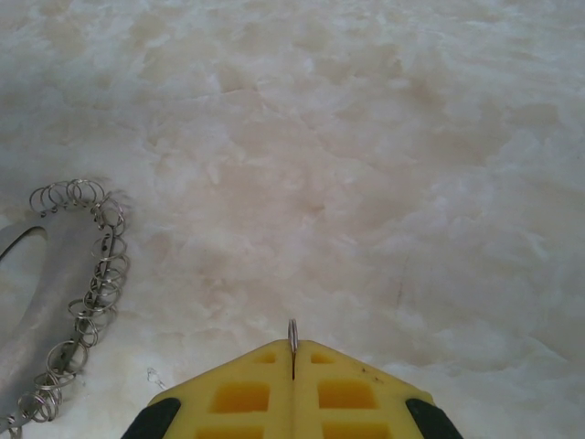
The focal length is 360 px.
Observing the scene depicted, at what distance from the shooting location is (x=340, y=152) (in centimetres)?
27.6

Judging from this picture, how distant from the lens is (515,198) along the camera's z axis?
0.244 meters

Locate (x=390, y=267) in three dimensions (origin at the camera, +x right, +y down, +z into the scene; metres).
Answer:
(0.064, 0.029, 0.236)

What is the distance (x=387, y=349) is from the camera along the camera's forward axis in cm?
21.7

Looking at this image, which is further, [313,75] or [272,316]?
[313,75]

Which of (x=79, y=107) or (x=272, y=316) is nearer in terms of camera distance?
(x=272, y=316)

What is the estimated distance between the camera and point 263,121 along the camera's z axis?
29.8 cm

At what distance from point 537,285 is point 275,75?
0.256 metres

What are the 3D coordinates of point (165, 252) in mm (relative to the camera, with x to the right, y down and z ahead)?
(-92, 22, 262)

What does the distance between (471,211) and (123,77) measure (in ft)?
1.073

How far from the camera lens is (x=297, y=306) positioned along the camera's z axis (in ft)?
0.768

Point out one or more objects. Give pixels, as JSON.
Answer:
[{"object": "thin ring", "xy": [292, 331]}]

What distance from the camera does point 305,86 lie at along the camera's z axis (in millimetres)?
307

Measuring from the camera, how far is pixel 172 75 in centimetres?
33.3

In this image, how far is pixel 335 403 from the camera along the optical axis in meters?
0.074

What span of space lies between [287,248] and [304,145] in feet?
0.280

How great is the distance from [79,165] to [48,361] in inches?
6.20
